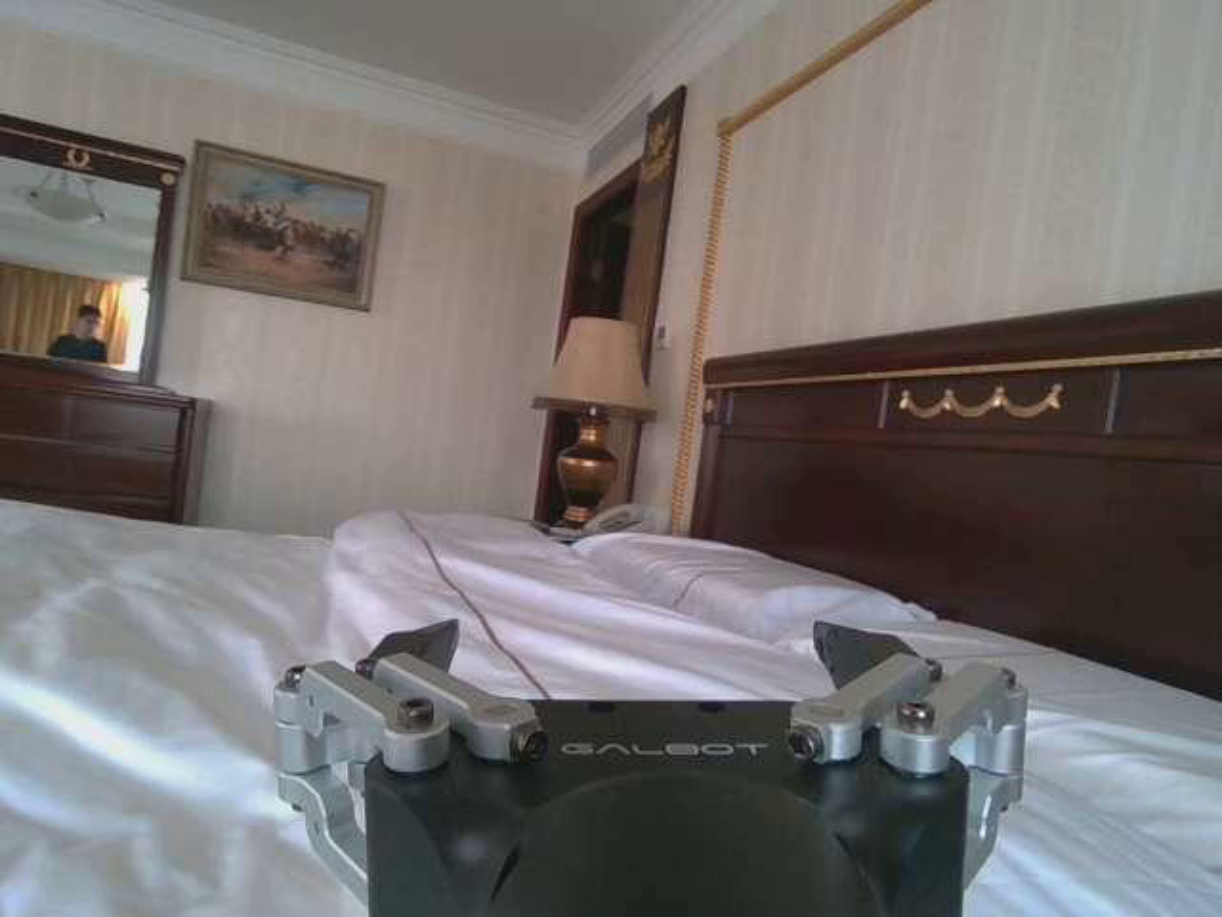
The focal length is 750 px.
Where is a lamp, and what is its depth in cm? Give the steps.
Location: (596, 381)
Endpoints: (576, 320), (609, 487)
Apparent size = √((609 - 576)² + (487 - 320)²) = 170 px
Real size ≈ 58.0 cm
Depth = focal length × real size / apparent size = 750 × 58.0 / 170 = 255.9 cm
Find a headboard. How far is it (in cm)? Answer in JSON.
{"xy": [1016, 472], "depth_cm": 124.6}
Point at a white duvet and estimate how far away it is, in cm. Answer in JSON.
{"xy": [149, 639], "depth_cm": 75.2}
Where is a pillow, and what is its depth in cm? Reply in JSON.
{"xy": [760, 597], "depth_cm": 129.9}
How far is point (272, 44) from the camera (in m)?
3.250
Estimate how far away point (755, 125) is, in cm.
226.2
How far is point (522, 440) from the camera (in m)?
3.815
